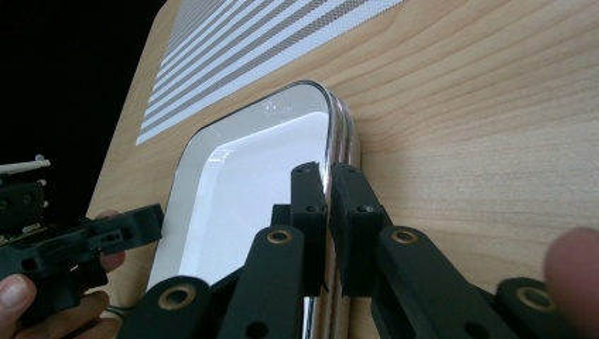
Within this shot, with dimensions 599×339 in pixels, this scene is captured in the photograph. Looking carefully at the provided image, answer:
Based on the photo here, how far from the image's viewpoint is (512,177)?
0.103 meters

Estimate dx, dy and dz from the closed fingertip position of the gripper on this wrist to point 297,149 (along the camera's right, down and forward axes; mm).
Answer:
(-10, -18, 62)

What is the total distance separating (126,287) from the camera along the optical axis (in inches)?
12.62

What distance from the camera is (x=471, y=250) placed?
0.105m

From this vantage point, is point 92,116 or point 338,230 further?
point 92,116

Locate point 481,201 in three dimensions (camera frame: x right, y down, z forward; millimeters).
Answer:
(64, 11, 107)

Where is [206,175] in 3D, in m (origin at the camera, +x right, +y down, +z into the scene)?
(-0.069, 0.005, 0.230)

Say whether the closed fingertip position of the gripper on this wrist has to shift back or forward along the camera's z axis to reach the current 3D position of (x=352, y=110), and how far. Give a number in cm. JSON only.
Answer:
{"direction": "forward", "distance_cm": 5.3}

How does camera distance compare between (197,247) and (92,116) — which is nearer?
(197,247)

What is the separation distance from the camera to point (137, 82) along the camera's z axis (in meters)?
0.589

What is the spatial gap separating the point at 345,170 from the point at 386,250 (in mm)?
35

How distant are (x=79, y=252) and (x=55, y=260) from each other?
1.2 centimetres

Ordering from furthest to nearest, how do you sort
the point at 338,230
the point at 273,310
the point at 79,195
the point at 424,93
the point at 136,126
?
1. the point at 79,195
2. the point at 136,126
3. the point at 424,93
4. the point at 338,230
5. the point at 273,310

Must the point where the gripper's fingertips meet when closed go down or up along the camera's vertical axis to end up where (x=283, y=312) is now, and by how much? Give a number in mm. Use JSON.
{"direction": "down", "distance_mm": 16}

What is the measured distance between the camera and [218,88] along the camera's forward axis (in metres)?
0.302

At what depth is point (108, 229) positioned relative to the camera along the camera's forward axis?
0.663 feet

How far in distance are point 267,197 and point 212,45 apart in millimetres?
247

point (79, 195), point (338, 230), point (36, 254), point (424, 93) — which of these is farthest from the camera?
point (79, 195)

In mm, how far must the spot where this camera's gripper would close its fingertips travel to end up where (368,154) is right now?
46

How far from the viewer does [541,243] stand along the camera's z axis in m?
0.092

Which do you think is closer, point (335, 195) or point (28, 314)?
point (335, 195)

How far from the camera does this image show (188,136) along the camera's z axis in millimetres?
319

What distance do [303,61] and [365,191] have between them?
15.3 centimetres

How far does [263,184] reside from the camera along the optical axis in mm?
185

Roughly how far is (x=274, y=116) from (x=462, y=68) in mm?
105

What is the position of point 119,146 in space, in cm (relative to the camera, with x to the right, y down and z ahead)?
(-31.3, -4.0, 53.2)

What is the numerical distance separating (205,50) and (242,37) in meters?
0.089
